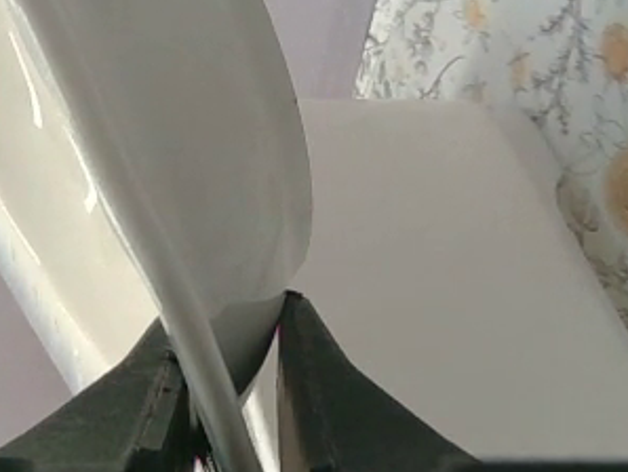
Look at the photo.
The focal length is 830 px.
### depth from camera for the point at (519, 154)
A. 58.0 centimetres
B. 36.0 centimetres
B

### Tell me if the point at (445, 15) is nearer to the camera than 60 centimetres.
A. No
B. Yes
B

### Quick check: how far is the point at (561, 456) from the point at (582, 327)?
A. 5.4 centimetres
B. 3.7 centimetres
A

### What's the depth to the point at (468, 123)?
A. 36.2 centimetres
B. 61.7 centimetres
A

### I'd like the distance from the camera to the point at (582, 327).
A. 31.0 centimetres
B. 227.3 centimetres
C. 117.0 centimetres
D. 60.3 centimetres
A

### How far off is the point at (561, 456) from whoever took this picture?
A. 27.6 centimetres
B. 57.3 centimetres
A

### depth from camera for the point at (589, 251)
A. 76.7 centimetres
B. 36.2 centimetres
B

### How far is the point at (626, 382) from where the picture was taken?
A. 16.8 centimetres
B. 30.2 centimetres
B

